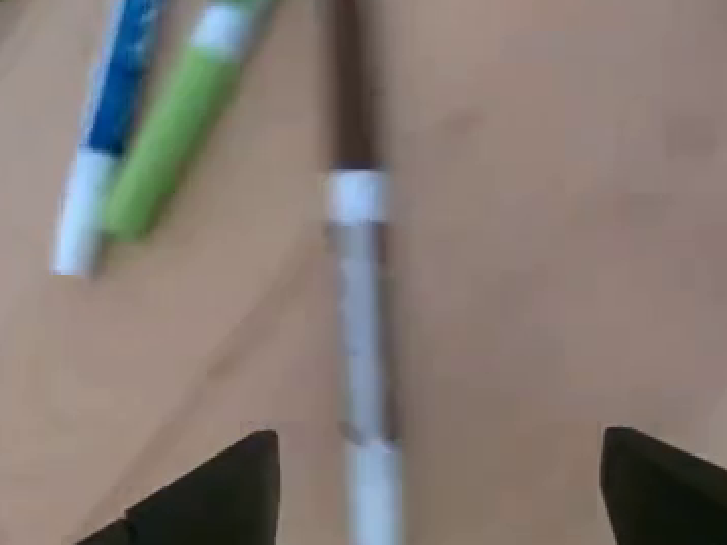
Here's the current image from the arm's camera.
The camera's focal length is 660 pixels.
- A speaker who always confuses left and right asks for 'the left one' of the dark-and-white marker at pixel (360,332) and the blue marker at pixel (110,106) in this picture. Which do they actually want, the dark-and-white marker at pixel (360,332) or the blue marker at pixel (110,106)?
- the dark-and-white marker
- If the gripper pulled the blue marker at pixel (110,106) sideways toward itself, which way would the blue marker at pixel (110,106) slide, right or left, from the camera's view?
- right
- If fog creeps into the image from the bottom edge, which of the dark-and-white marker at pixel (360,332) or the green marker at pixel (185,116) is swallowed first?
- the dark-and-white marker
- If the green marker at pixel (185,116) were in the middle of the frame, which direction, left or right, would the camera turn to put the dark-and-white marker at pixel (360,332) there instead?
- right
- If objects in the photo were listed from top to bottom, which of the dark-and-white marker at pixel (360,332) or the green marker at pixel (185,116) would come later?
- the dark-and-white marker
